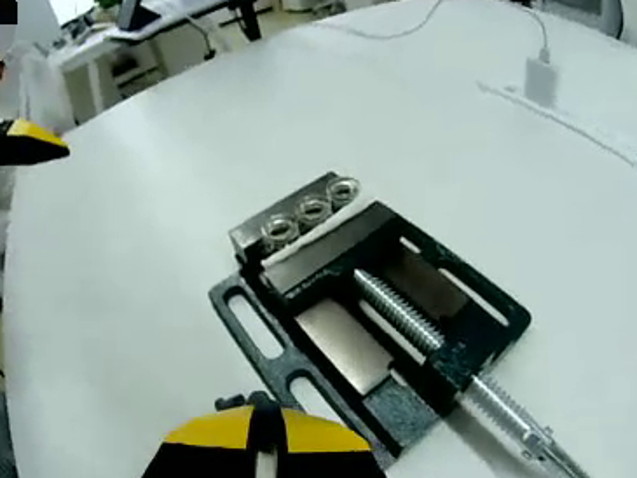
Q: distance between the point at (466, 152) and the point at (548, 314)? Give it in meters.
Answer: ~0.167 m.
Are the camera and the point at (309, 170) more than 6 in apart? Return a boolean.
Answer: True
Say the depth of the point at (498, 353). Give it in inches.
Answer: ~6.2 in.
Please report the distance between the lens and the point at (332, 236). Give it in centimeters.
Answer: ~19.4 cm.
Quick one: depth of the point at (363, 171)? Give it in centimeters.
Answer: ~30.2 cm.
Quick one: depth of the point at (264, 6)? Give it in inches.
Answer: ~150.6 in.
